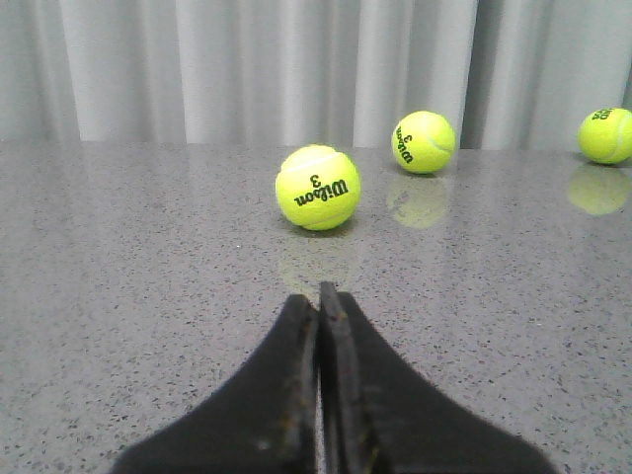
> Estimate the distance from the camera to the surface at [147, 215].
~44.3 cm
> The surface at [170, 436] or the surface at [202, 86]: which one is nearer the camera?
The surface at [170, 436]
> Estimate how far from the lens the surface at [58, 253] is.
~37.1 cm
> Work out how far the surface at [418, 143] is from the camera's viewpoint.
~51.8 cm
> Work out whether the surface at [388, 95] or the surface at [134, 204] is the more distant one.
The surface at [388, 95]
